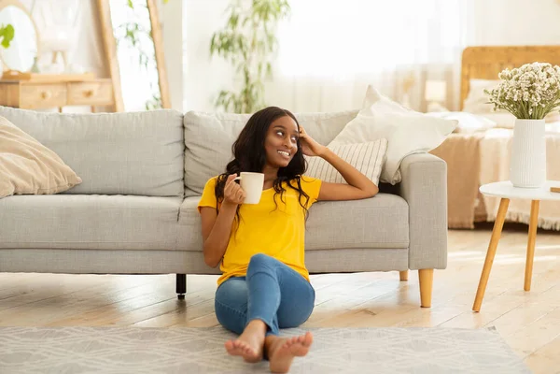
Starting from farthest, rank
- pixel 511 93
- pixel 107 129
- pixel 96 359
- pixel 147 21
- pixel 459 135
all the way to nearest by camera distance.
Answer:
1. pixel 147 21
2. pixel 459 135
3. pixel 107 129
4. pixel 511 93
5. pixel 96 359

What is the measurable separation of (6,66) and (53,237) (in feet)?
7.25

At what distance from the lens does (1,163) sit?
3094mm

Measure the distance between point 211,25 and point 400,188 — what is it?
4.44 metres

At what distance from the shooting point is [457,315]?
291 cm

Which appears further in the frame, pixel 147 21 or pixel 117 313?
pixel 147 21

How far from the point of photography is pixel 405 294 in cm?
326

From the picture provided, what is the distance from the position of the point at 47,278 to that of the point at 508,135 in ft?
9.51

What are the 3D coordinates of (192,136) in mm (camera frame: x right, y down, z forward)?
(-374, -218, 3436)

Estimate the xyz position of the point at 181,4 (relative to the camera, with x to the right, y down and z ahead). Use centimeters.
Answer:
(-81, -150, 659)

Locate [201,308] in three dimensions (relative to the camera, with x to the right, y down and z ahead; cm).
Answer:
(-30, 46, 303)

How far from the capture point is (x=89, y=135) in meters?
3.43

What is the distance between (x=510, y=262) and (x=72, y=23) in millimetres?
3416

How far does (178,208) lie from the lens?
2.99 m

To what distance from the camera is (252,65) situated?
7.40 meters

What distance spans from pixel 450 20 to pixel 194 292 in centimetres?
458

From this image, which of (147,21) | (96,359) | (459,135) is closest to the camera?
(96,359)

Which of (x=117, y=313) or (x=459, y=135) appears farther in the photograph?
(x=459, y=135)

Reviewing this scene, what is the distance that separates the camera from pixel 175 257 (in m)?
2.94

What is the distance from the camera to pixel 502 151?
15.6ft

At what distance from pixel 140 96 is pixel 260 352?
4.19 metres

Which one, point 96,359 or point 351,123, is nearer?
point 96,359

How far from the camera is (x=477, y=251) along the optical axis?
416 cm
